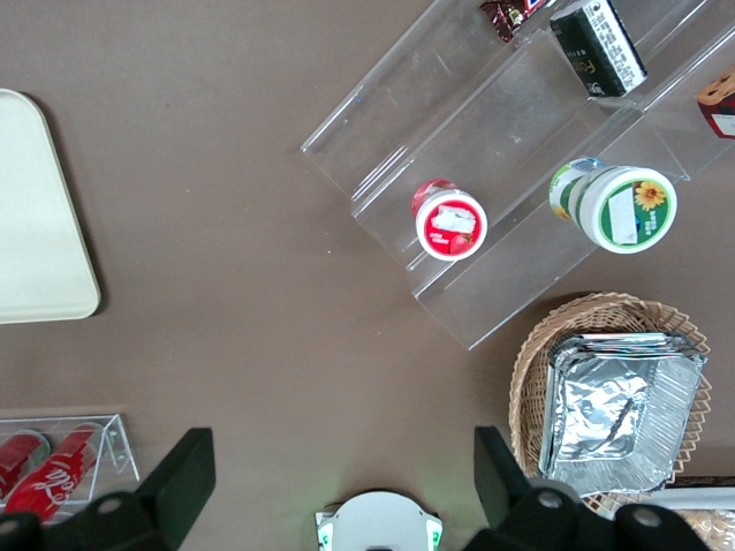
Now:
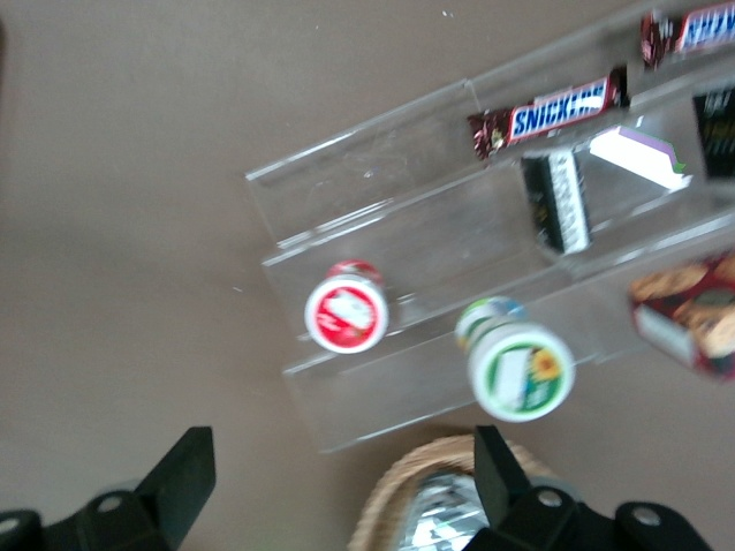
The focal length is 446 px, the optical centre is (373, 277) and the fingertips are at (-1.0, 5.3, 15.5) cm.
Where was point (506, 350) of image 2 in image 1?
[611, 195]
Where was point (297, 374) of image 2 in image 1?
[424, 293]
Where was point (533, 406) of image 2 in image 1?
[652, 231]
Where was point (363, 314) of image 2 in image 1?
[466, 219]
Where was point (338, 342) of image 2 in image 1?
[453, 252]
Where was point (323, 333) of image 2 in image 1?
[438, 250]
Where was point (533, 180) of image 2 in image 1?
[571, 37]
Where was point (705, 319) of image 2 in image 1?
out of view
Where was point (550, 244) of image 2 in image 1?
[604, 93]
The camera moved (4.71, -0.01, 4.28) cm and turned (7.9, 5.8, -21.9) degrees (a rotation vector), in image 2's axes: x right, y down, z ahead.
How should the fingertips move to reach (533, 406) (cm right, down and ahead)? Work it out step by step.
Same point in image 1: (652, 231)
Lens distortion: small
With the camera's turn undone = (652, 231) rotated by (-7.9, -5.8, 21.9) degrees = (582, 386)
Shift in x = 582 - 533 = 49 px
Pixels from centre = 582 - 373 = 209 px
Depth = (focal length × move right - pixels from centre × move ahead) / shift = (446 × 4.71 - 209 × 4.28) / 49 = (2100.66 - 894.52) / 49 = 1206.14 / 49 = 24.6 cm
Right of the camera ≈ 8.9 cm
Down from the camera ≈ 7.2 cm
Offset = (right, down, depth) - fingertips = (8.9, 7.2, 24.6) - (-1.0, 5.3, 15.5) = (9.9, 1.9, 9.1) cm
Between the fingers? no
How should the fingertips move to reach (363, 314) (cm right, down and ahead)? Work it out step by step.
Same point in image 1: (466, 219)
Lens distortion: small
With the camera's turn undone = (466, 219) rotated by (-7.9, -5.8, 21.9) degrees = (424, 309)
Shift in x = 424 - 363 = 61 px
Pixels from centre = 424 - 373 = 51 px
Depth = (focal length × move right - pixels from centre × move ahead) / shift = (446 × 4.71 - 51 × 4.28) / 61 = (2100.66 - 218.28) / 61 = 1882.38 / 61 = 30.9 cm
Right of the camera = (x - centre x) × depth / focal length = (363 - 373) × 30.9 / 446 = -0.7 cm
Down from the camera = (y - centre y) × depth / focal length = (314 - 277) × 30.9 / 446 = 2.6 cm
Offset = (right, down, depth) - fingertips = (-0.7, 2.6, 30.9) - (-1.0, 5.3, 15.5) = (0.3, -2.7, 15.4) cm
Between the fingers? no
